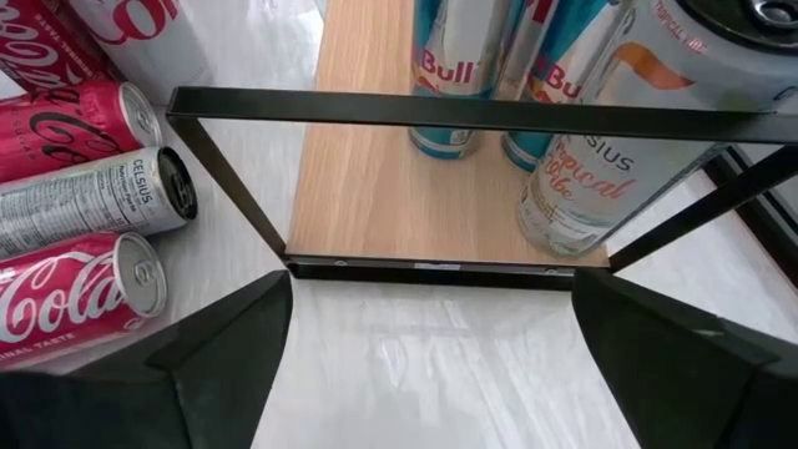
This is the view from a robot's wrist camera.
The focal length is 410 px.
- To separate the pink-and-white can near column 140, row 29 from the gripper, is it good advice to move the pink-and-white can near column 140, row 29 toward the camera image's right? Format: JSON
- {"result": "no"}
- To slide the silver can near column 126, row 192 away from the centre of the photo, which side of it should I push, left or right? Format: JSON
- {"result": "right"}
